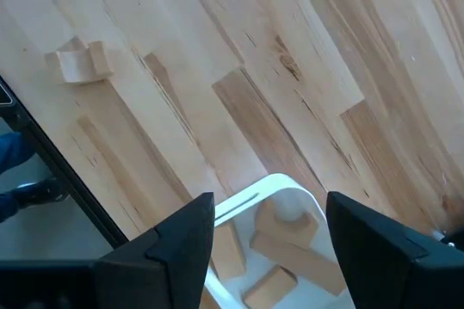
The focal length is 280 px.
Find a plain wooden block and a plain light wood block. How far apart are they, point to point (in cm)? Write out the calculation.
Plain wooden block: pixel (309, 266), depth ≈ 31.8 cm
Plain light wood block: pixel (296, 231), depth ≈ 30.0 cm
Gap in the image plane ≈ 4.8 cm
Depth gap = 31.8 - 30.0 = 1.8 cm
Straight-line distance = sqrt(gap in the image plane^2 + depth gap^2) = sqrt(4.8^2 + 1.8^2) = 5.1 cm
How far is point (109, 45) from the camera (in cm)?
29.0
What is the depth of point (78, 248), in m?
1.241
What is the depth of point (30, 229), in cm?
122.8
